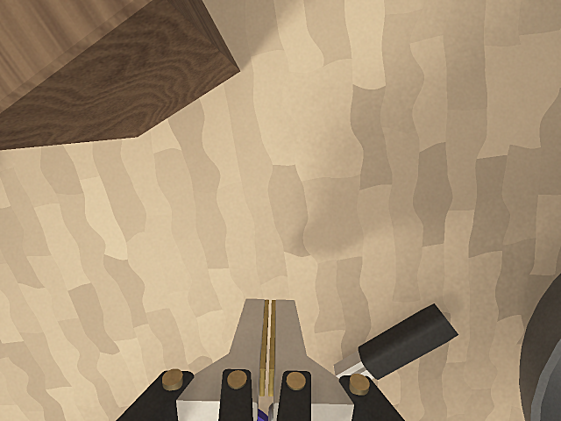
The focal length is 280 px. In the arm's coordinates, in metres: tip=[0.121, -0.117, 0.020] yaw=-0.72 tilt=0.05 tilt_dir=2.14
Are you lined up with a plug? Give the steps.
Plug: at (399, 345)
Spot straight below the gripper: (274, 272)
Offset right in the picture ~ 0.056 m
Offset up in the picture ~ -0.026 m
Picture right, in the arm's axes = (cos(yaw), sin(yaw)) = (cos(-0.72), sin(-0.72)) = (0.752, -0.659)
Picture up, in the arm's axes = (-sin(yaw), cos(yaw)) = (0.659, 0.752)
Move = offset right * picture right + offset up * picture up = 0.056 * (0.752, -0.659) + (-0.026) * (0.659, 0.752) = (0.025, -0.056) m
New position = tip + move = (0.121, -0.117) + (0.025, -0.056) = (0.146, -0.173) m
Distance to move = sqrt(0.025**2 + (-0.056)**2) = 0.061 m
Lined up (within 0.02 m)? 0.061 >= 0.02, so no
